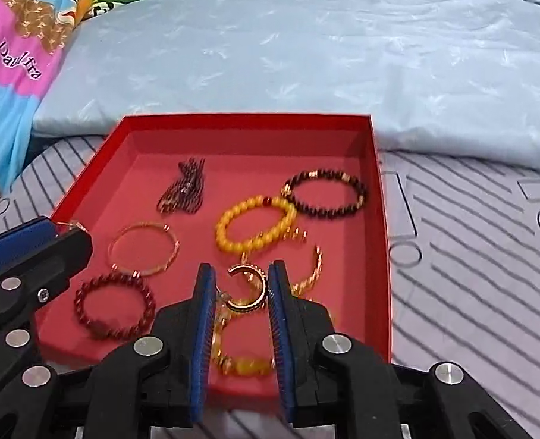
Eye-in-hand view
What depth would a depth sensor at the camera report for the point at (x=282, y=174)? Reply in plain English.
It's 0.331 meters away.
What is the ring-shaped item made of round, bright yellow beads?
It is a beaded bracelet.
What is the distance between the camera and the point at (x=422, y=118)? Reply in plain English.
It's roughly 0.323 meters from the lens.
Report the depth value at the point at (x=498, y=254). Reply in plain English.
0.250 meters.
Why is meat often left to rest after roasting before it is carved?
Resting helps the meat keep more of its juices when it is cut.
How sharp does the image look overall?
Somewhat soft, with little fine detail
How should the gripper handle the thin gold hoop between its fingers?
Gently, to avoid bending it
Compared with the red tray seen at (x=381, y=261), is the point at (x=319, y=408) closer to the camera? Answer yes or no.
yes
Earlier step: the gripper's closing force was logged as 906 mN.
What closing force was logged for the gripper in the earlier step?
906 mN
